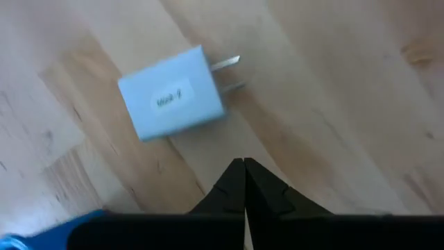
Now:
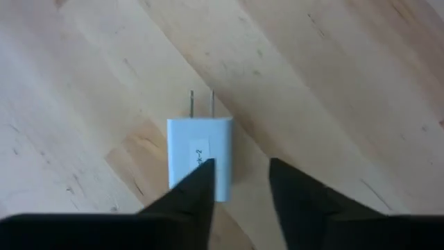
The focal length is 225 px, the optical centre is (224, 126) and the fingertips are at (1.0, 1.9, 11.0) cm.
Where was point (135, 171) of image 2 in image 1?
[73, 91]
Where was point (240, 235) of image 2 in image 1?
[185, 169]
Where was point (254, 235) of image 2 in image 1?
[200, 170]
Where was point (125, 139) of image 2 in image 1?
[64, 55]
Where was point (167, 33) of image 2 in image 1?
out of view
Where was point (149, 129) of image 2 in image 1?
[90, 44]
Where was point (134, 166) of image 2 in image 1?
[72, 86]
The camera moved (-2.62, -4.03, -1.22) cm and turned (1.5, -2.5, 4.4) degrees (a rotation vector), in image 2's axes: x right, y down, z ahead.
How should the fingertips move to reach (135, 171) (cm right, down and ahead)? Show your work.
In image 1: (73, 91)
Lens distortion: small
Corrected for the turn = (73, 91) rotated by (-1.5, 2.5, -4.4) degrees = (85, 109)
Parallax in y = 109 − 171 = -62 px
Pixels from centre = 109 − 126 = -17 px
Depth = (focal length × move down − pixels from centre × move ahead) / parallax = (225 × (-4.03) − (-17) × (-1.22)) / (-62) = (-906.75 − 20.74) / (-62) = -927.49 / (-62) = 15.0 cm
Right of the camera = (x − centre x) × depth / focal length = (135 − 224) × 15.0 / 225 = -5.9 cm
Down from the camera = (y − centre y) × depth / focal length = (171 − 126) × 15.0 / 225 = 3.0 cm
Offset = (right, down, depth) − fingertips = (-5.9, 3.0, 15.0) − (1.0, 1.9, 11.0) = (-6.9, 1.1, 4.0) cm
If I closed now, would that point be between the fingertips? no
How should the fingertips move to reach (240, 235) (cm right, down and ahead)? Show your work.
In image 1: (185, 169)
Lens distortion: small
Corrected for the turn = (185, 169) rotated by (-1.5, 2.5, -4.4) degrees = (198, 177)
Parallax in y = 177 − 235 = -58 px
Pixels from centre = 177 − 126 = 51 px
Depth = (focal length × move down − pixels from centre × move ahead) / parallax = (225 × (-4.03) − 51 × (-1.22)) / (-58) = (-906.75 − (-62.22)) / (-58) = -844.53 / (-58) = 14.6 cm
Right of the camera = (x − centre x) × depth / focal length = (240 − 224) × 14.6 / 225 = 1.0 cm
Down from the camera = (y − centre y) × depth / focal length = (235 − 126) × 14.6 / 225 = 7.1 cm
Offset = (right, down, depth) − fingertips = (1.0, 7.1, 14.6) − (1.0, 1.9, 11.0) = (0.0, 5.2, 3.6) cm
If I closed now, would that point be between the fingertips? no
